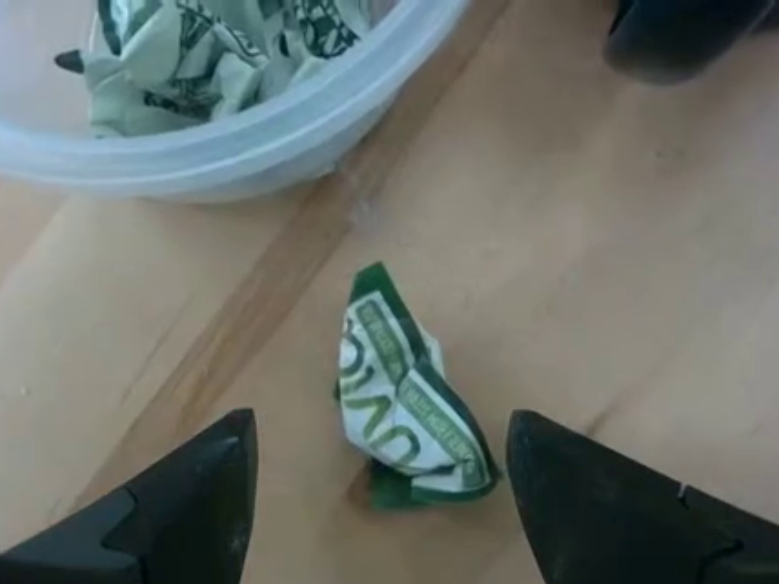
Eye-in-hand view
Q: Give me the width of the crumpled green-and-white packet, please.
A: 22 millimetres
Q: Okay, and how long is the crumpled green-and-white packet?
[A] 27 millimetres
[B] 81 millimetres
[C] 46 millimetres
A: [C]
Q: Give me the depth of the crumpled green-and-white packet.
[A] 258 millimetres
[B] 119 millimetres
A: [B]
